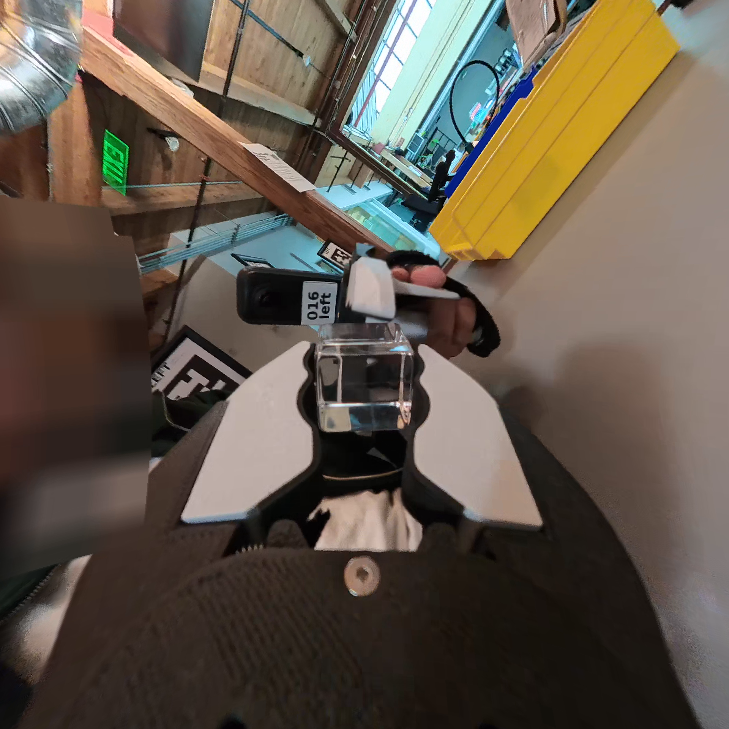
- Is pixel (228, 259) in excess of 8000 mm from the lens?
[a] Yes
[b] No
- b
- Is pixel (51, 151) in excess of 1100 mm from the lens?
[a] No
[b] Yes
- b
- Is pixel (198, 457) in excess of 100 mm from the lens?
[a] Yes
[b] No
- b
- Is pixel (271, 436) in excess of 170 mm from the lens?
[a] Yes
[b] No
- b
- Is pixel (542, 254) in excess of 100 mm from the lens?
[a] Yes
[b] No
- a
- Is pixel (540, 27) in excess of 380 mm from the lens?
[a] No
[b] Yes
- b
